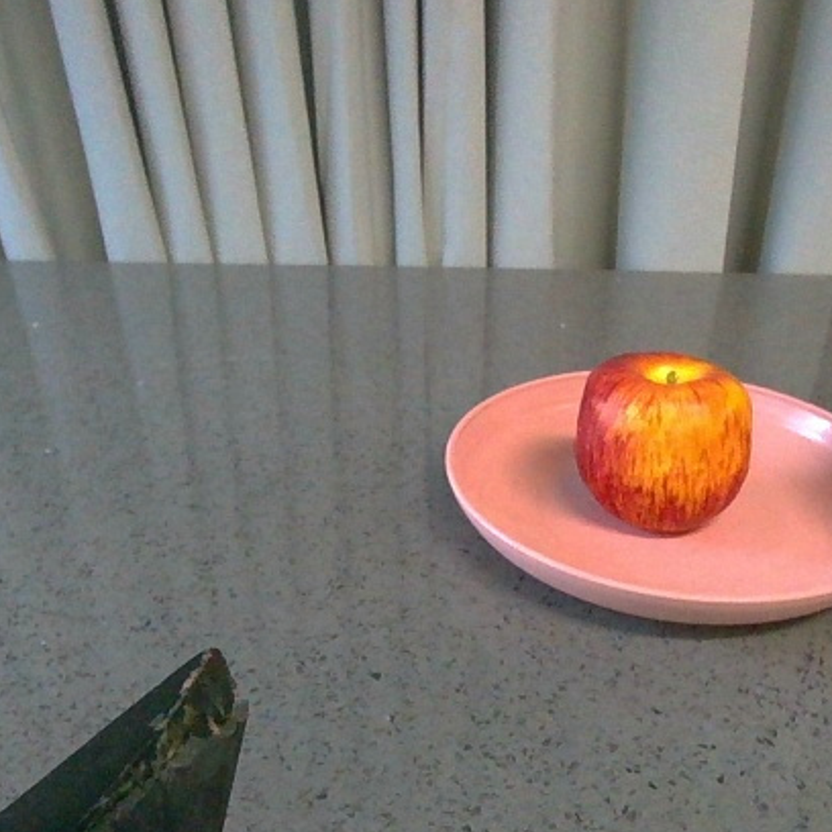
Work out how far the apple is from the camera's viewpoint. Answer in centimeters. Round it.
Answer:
About 30 cm.
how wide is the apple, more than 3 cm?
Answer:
yes
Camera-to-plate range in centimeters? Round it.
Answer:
Roughly 33 cm from the viewpoint.
